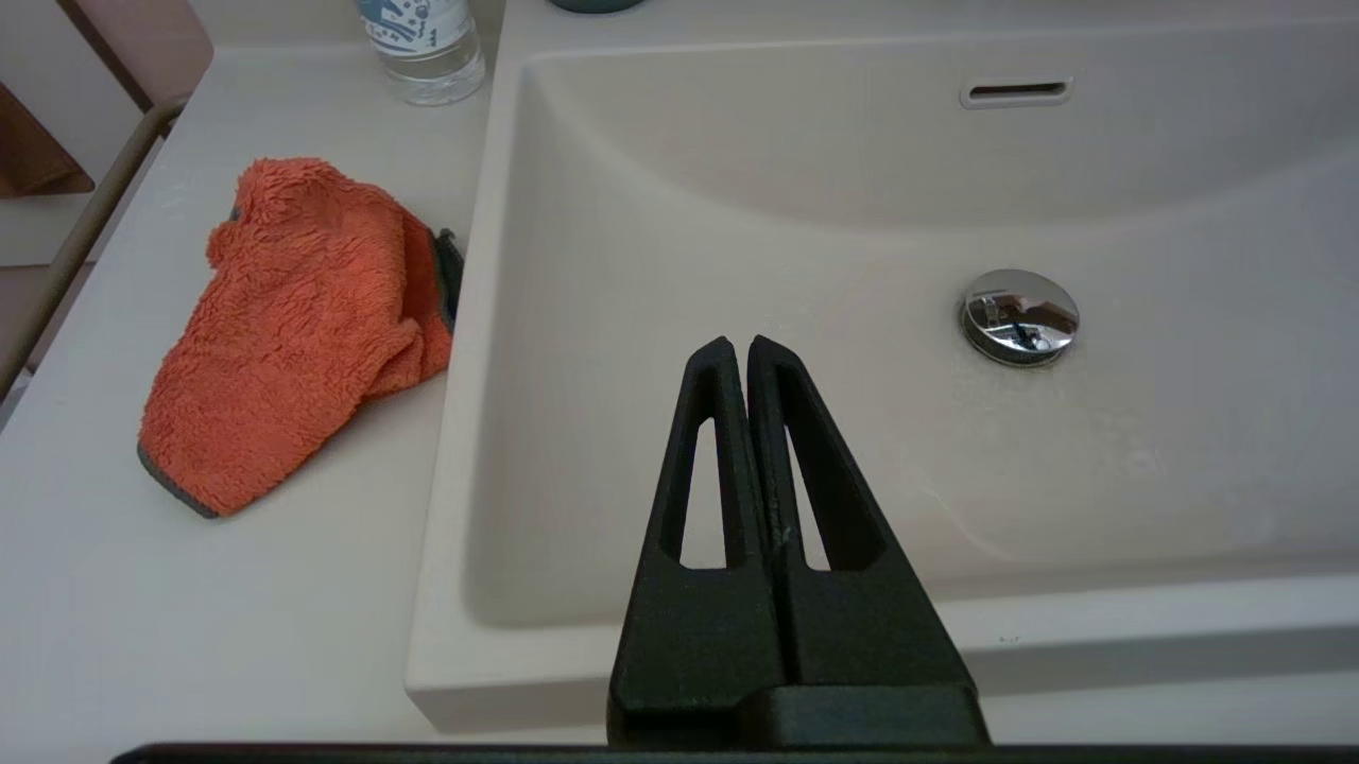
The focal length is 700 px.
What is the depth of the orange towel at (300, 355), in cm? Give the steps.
True size ≈ 16.4 cm
Edge pixels: (224, 515), (381, 189)
Size in pixels = √((381 − 224)² + (515 − 189)²) = 362 px
Depth = focal length × true size / size in pixels = 700 × 16.4 / 362 = 31.7 cm
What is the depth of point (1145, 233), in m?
0.453
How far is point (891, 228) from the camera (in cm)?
47.1
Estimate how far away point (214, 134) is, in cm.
44.9
